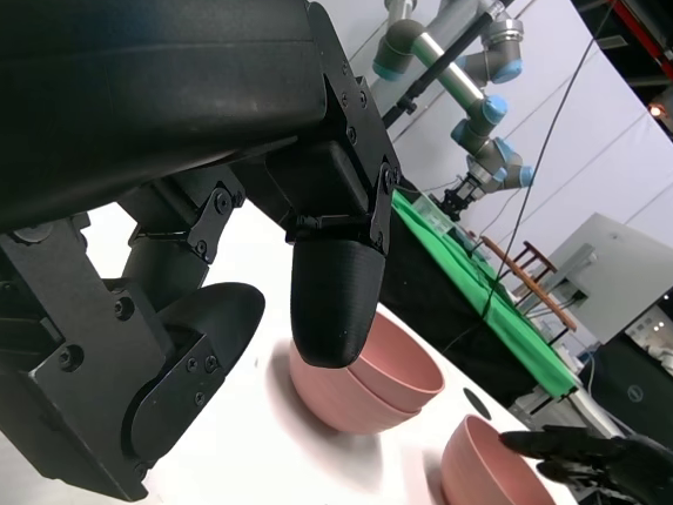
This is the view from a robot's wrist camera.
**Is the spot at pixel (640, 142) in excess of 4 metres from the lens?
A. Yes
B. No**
B

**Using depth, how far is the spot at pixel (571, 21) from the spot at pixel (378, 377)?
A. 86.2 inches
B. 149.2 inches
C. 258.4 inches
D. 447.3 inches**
A

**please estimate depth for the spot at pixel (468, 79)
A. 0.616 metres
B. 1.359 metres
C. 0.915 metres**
B

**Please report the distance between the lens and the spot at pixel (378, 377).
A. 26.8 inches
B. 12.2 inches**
B

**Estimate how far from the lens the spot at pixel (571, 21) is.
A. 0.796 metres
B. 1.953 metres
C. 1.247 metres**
B

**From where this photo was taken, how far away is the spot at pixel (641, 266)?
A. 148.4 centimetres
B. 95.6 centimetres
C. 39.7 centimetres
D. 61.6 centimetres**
A

